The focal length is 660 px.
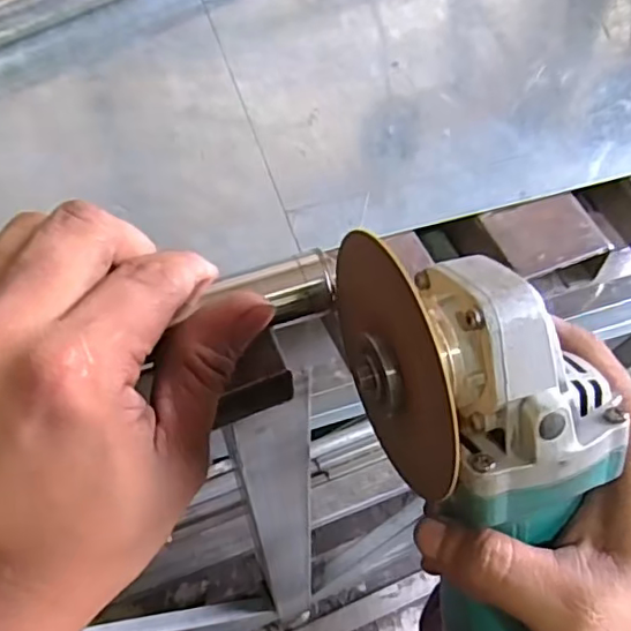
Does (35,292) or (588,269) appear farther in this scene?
(588,269)

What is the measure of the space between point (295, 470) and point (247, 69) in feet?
0.818

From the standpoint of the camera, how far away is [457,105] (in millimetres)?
343

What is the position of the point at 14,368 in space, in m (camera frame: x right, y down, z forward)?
(-0.083, 0.016, 0.184)

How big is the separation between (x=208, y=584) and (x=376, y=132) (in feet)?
2.905

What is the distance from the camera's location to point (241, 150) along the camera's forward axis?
324mm

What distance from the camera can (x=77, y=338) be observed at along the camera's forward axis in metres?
0.192

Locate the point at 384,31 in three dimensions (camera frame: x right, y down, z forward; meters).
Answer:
(0.036, -0.140, 0.371)

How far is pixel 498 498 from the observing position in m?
0.217

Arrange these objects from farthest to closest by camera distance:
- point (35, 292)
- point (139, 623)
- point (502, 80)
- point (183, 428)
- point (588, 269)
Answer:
point (139, 623), point (502, 80), point (588, 269), point (183, 428), point (35, 292)

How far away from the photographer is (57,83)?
0.345m

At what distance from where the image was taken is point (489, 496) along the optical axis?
0.704 feet

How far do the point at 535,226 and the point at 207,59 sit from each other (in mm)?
183

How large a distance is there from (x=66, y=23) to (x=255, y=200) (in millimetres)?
154

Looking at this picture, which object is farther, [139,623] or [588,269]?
[139,623]

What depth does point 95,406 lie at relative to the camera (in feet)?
0.616

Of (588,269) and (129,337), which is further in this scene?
(588,269)

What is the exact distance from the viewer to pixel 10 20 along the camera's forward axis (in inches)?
14.39

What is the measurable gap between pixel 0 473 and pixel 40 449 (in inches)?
0.52

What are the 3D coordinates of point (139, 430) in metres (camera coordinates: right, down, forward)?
(-0.055, 0.037, 0.202)

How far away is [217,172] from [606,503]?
0.714 ft

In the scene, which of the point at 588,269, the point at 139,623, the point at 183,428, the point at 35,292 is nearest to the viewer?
the point at 35,292

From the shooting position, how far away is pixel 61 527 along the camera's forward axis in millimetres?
187
